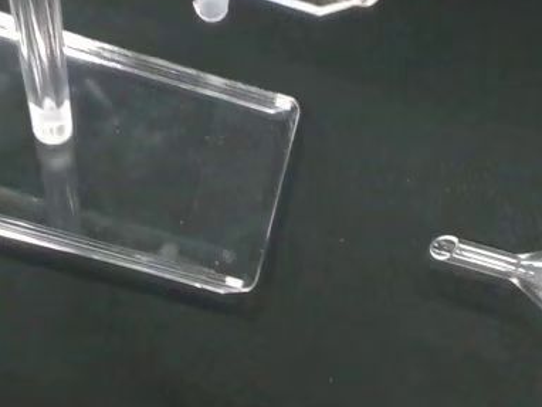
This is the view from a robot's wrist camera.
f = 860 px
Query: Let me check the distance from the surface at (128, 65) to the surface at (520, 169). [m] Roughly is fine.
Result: 0.18
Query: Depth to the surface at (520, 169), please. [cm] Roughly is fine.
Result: 40
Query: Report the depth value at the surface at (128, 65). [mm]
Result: 387
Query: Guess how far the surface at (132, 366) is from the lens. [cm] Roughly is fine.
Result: 33
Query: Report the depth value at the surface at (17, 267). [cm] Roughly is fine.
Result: 34
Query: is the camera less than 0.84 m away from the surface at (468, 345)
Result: Yes.
